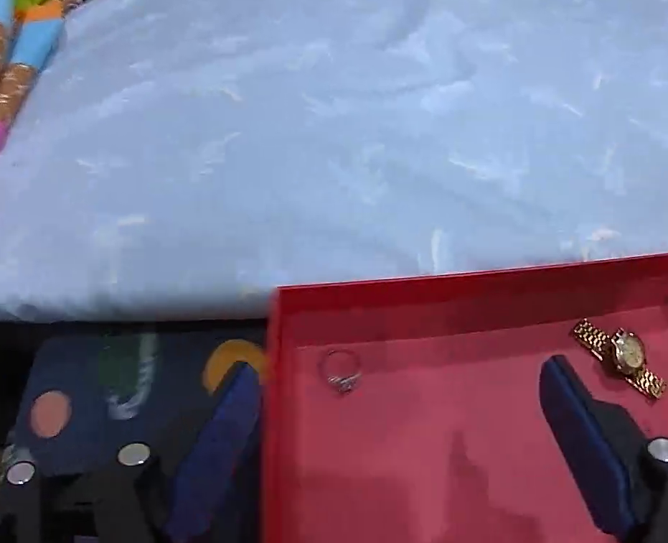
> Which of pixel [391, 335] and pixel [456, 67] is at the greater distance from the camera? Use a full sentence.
Seen from the camera, of pixel [391, 335] and pixel [456, 67] the further one is pixel [456, 67].
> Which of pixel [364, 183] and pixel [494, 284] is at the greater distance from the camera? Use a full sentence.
Seen from the camera, of pixel [364, 183] and pixel [494, 284] the further one is pixel [364, 183].
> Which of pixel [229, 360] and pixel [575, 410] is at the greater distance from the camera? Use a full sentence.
Seen from the camera, of pixel [229, 360] and pixel [575, 410] the further one is pixel [229, 360].
